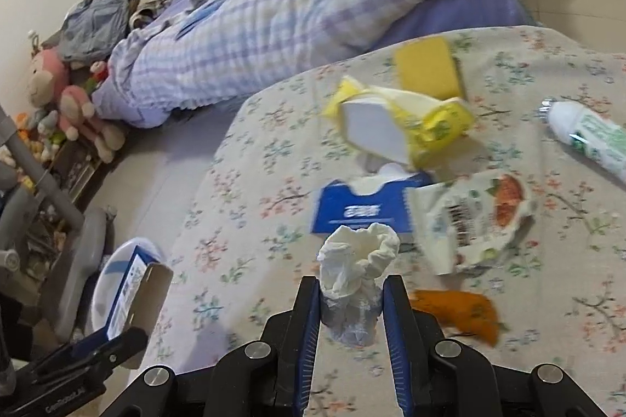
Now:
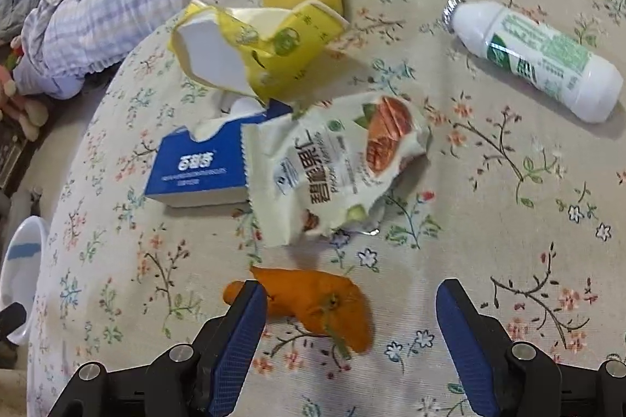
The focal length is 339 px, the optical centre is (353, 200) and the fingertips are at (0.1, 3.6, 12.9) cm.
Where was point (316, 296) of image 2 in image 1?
[467, 307]
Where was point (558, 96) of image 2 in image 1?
[617, 174]
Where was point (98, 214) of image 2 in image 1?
[243, 244]
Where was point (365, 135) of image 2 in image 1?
[493, 201]
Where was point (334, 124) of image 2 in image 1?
[473, 193]
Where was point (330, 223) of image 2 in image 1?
[471, 261]
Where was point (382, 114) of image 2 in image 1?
[504, 187]
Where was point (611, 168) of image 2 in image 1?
out of view
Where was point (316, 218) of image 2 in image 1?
[462, 257]
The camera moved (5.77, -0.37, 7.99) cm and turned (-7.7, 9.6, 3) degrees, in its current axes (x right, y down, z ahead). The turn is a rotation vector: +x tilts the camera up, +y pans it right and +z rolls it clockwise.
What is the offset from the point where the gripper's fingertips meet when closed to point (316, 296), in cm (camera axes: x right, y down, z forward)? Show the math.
In image 1: (467, 307)
Lens distortion: too large to triangulate
Depth: about 14.0 cm
Right of the camera: about -1.6 cm
Down from the camera: about 4.1 cm
From the fingertips = (right, down, depth) - fingertips = (-1.6, 4.1, 14.0) - (0.1, 3.6, 12.9) = (-1.7, 0.5, 1.1) cm
Between the fingers? maybe
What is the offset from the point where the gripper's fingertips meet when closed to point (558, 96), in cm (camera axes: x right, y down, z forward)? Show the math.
In image 1: (617, 174)
Lens distortion: too large to triangulate
Depth: about 15.5 cm
Right of the camera: about 11.3 cm
Down from the camera: about -5.7 cm
From the fingertips = (right, down, depth) - fingertips = (11.3, -5.7, 15.5) - (0.1, 3.6, 12.9) = (11.2, -9.3, 2.6) cm
Between the fingers? no
